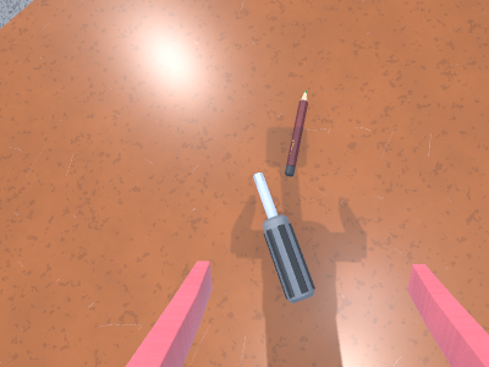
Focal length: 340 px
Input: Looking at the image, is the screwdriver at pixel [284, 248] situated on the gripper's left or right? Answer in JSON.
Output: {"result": "left"}
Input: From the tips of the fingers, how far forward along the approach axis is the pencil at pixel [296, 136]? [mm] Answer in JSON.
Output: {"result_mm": 238}
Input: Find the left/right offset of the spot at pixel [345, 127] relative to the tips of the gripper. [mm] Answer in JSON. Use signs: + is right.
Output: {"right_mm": 51}
